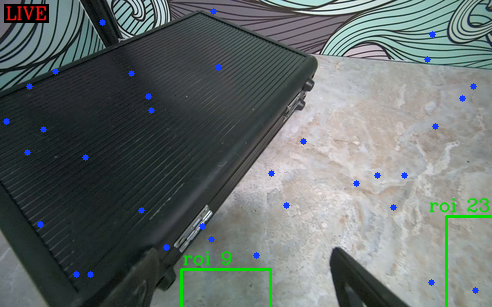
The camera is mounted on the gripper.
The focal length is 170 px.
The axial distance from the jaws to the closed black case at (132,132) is 7.7 cm.
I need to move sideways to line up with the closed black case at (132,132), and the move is 9.3 cm left.
